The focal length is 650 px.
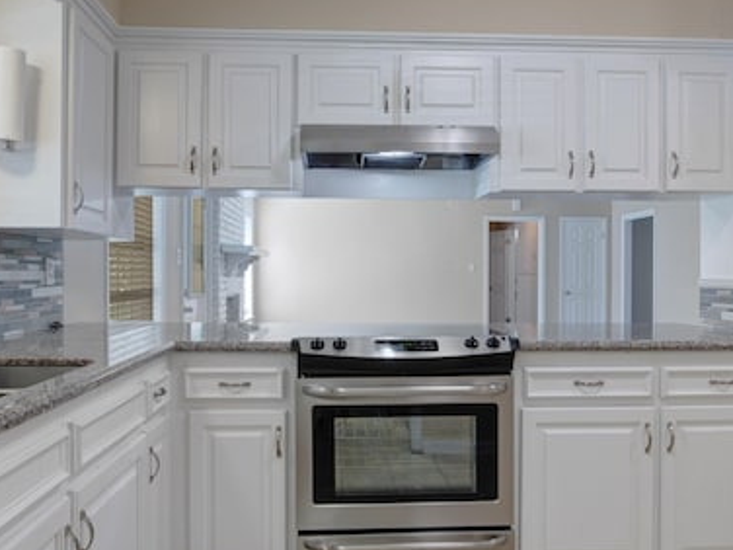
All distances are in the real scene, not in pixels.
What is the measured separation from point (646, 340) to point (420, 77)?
1.40m

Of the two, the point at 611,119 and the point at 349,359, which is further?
the point at 611,119

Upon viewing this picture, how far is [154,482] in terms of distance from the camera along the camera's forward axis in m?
2.09

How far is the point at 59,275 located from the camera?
2.72 metres

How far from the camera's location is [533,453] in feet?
7.92

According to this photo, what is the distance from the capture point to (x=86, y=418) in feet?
5.02

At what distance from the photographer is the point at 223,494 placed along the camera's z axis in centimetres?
236

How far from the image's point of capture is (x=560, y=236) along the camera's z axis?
6342 millimetres

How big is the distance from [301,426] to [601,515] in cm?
116

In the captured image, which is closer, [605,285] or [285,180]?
[285,180]

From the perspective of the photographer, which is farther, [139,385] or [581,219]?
[581,219]

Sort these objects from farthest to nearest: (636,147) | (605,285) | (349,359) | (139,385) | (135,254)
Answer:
(605,285) → (135,254) → (636,147) → (349,359) → (139,385)

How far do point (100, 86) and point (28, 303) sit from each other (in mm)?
883

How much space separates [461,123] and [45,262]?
1795 millimetres

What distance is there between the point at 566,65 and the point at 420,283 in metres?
3.71

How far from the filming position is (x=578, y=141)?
2782 millimetres

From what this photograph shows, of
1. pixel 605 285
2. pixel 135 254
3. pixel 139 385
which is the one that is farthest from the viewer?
pixel 605 285

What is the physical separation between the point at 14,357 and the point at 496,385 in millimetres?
1574

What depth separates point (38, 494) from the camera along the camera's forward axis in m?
1.28

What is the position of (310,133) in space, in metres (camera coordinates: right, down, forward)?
(-0.22, -0.57, 2.60)

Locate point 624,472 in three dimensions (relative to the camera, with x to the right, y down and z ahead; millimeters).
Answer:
(960, 734, 2435)

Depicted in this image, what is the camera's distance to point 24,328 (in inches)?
95.8

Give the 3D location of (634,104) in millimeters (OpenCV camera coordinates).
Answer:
(1150, -733, 2794)
